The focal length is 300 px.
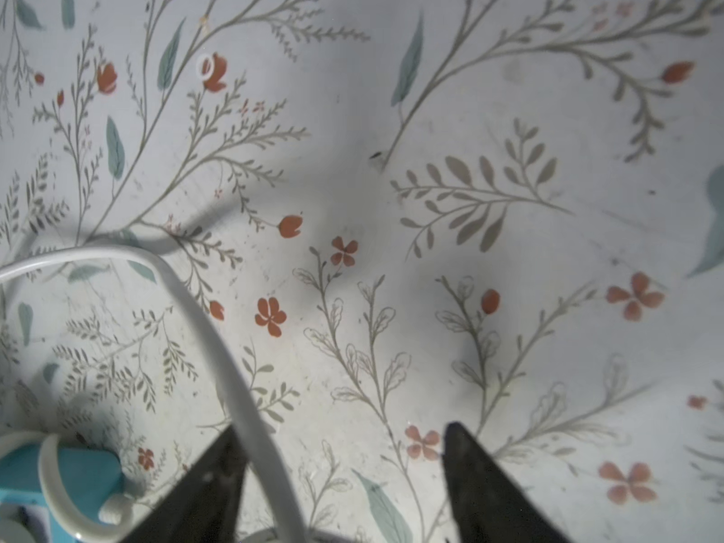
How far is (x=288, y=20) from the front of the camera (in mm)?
116

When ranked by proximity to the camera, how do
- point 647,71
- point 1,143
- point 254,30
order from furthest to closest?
1. point 1,143
2. point 254,30
3. point 647,71

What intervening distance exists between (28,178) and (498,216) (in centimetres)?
27.4

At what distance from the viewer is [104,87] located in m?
0.153

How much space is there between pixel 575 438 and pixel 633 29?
0.113 meters

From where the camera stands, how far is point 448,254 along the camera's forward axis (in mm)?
108

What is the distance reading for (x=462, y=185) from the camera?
0.104m

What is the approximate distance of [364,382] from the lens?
12.4 cm

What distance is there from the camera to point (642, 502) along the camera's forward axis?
0.324ft

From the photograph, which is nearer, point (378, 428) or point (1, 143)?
point (378, 428)

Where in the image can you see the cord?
(221, 364)

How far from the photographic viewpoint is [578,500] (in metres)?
0.104

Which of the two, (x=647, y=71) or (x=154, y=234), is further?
(x=154, y=234)

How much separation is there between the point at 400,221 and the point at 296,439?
102mm

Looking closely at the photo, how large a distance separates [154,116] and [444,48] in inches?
5.36

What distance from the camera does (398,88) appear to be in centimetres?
10.7

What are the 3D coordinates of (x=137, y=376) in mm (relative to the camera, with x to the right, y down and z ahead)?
(-129, 56, 170)

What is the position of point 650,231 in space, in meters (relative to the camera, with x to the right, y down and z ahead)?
(0.082, -0.011, 0.090)
